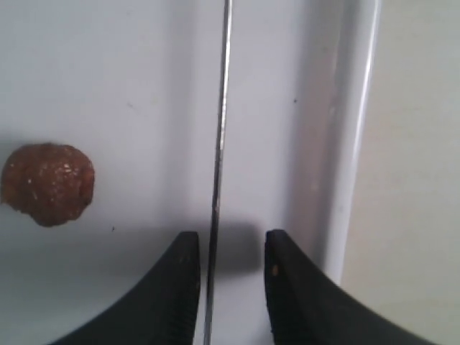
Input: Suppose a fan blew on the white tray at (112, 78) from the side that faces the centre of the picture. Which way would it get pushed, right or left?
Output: left
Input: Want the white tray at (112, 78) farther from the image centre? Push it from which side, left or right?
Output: right
